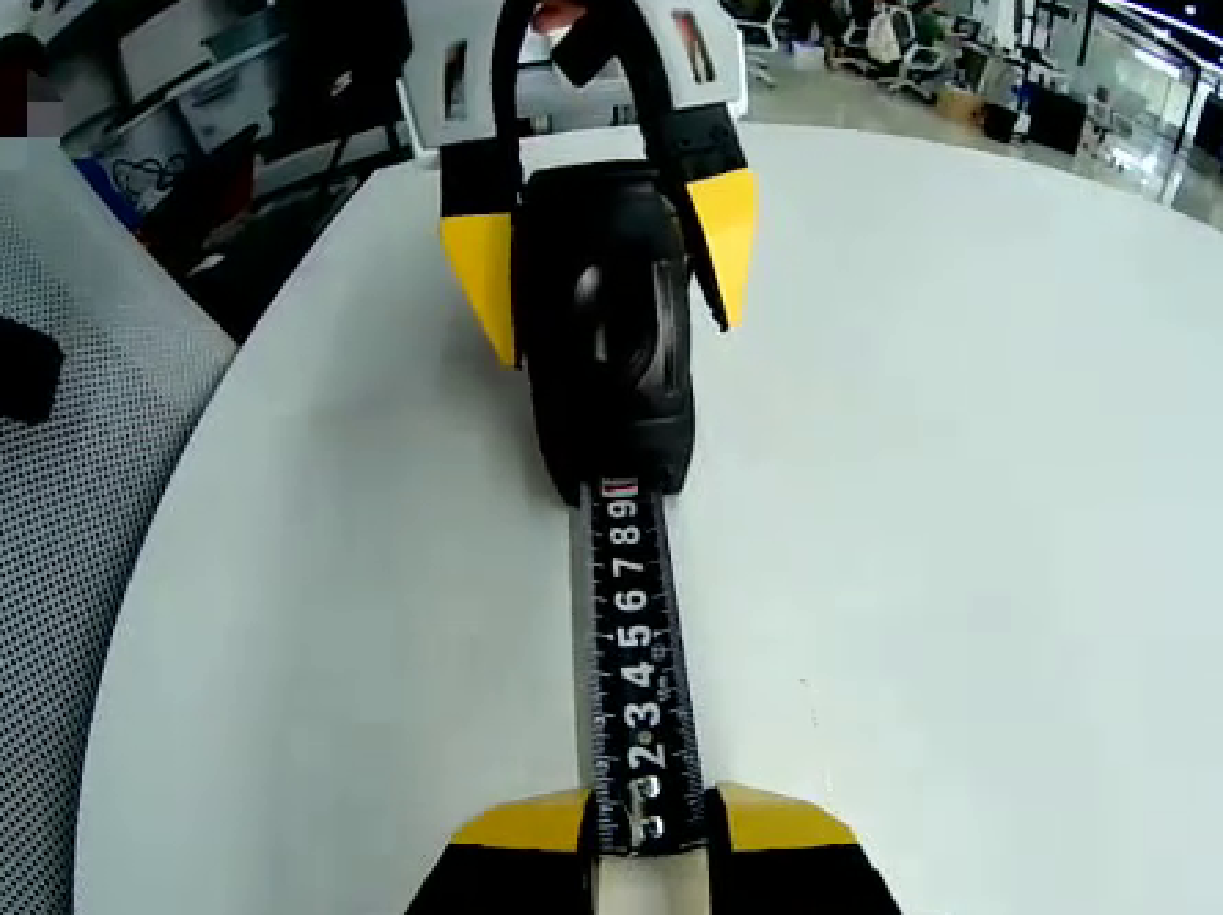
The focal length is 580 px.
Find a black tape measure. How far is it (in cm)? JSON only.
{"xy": [636, 674], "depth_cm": 12.7}
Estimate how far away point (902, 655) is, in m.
0.143
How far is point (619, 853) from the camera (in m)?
0.106
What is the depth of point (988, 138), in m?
2.746
